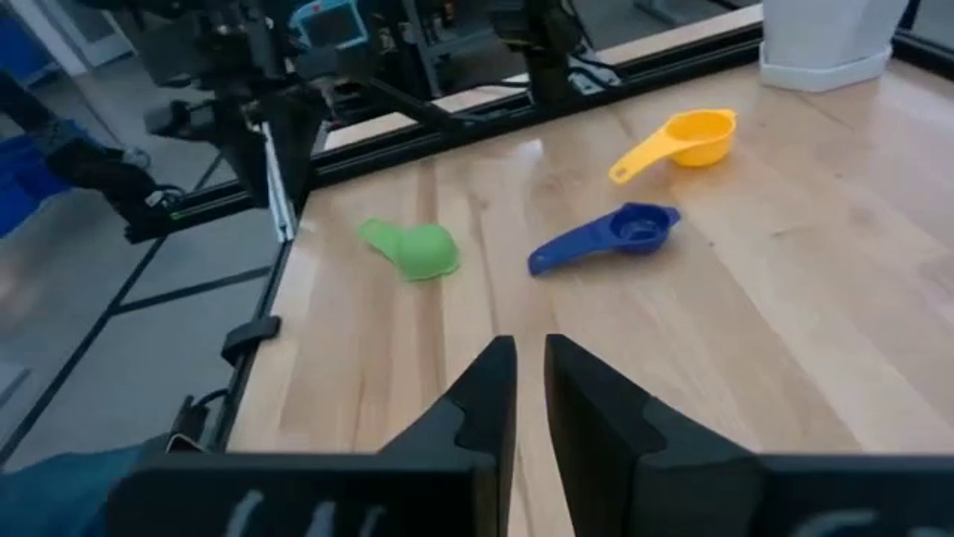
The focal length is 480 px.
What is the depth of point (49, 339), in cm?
231.7
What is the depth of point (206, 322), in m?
2.058
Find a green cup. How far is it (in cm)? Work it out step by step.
Location: (419, 248)
Endpoints: (406, 278), (410, 229)
Apparent span = sqrt((410 - 406)^2 + (278 - 229)^2) = 49 px
Physical span: about 4.8 cm
Depth = focal length * physical span / apparent span = 480 * 4.8 / 49 = 47.0 cm
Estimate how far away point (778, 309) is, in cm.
33.7
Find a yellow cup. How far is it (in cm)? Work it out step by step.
Location: (690, 140)
Endpoints: (626, 153), (734, 130)
Apparent span = sqrt((734 - 626)^2 + (153 - 130)^2) = 110 px
Physical span: about 9.9 cm
Depth = focal length * physical span / apparent span = 480 * 9.9 / 110 = 43.2 cm
